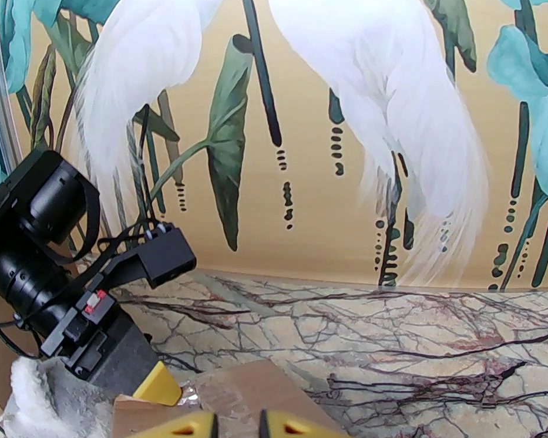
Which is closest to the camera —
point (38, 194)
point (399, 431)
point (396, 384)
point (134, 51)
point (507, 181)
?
point (38, 194)

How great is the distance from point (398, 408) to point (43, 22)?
86.3 cm

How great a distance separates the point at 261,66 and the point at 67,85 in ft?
1.271

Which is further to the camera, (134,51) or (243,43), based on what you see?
(134,51)

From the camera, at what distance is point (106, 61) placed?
0.598 m

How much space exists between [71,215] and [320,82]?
38.6 cm

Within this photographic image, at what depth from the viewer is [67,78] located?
63.4 cm

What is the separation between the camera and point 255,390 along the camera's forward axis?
27.8 centimetres

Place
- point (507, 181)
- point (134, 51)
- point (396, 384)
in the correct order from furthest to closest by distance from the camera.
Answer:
1. point (134, 51)
2. point (507, 181)
3. point (396, 384)

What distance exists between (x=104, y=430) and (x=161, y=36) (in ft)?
1.801

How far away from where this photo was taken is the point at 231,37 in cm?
53.2

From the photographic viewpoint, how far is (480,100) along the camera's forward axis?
475 mm

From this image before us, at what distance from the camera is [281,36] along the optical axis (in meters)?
0.513

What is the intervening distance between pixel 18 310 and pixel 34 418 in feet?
0.365

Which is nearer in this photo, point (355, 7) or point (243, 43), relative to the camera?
point (355, 7)

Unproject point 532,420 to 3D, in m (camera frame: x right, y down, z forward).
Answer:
(0.315, 0.244, 0.335)

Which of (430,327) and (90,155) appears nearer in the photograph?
(430,327)

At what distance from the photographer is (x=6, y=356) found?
0.354 m

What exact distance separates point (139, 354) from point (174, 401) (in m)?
0.045

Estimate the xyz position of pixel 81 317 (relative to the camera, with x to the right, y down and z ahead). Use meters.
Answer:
(-0.128, 0.068, 0.238)

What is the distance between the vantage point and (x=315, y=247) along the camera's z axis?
0.651 meters

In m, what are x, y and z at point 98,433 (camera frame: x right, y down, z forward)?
(-0.155, 0.201, 0.293)

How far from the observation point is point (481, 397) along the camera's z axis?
0.391 m
